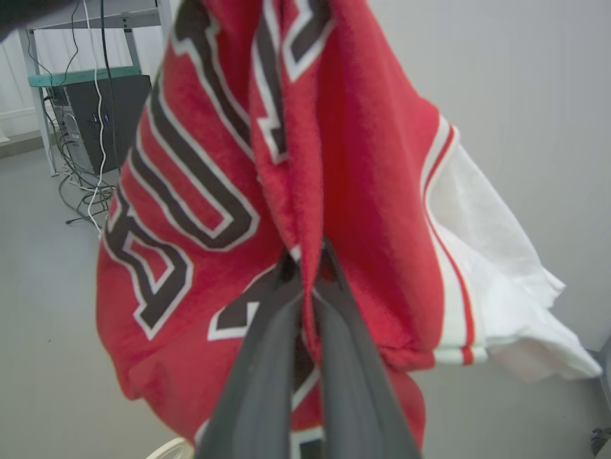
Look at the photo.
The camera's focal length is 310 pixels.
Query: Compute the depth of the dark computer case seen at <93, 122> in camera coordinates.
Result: 1.544 m
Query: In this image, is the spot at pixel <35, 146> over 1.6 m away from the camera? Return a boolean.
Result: True
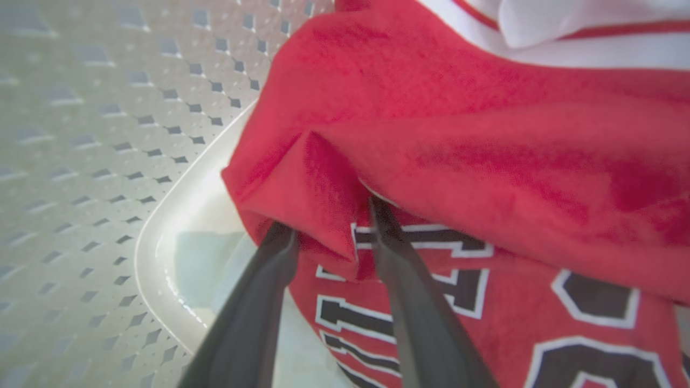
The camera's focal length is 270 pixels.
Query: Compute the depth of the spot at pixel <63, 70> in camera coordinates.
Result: 0.066 m
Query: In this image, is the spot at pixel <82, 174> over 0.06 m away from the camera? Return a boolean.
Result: True
